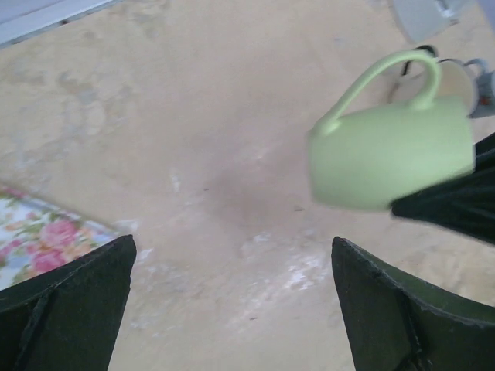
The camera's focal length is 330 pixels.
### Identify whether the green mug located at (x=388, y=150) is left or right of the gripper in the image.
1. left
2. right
2

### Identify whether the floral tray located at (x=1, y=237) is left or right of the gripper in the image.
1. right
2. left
2

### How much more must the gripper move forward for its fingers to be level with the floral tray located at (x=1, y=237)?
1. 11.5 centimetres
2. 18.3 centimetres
1

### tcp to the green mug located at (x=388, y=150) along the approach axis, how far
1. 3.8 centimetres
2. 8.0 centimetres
2

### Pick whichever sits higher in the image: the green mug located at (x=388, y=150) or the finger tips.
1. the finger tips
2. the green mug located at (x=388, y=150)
2

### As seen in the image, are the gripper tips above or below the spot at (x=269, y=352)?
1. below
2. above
2

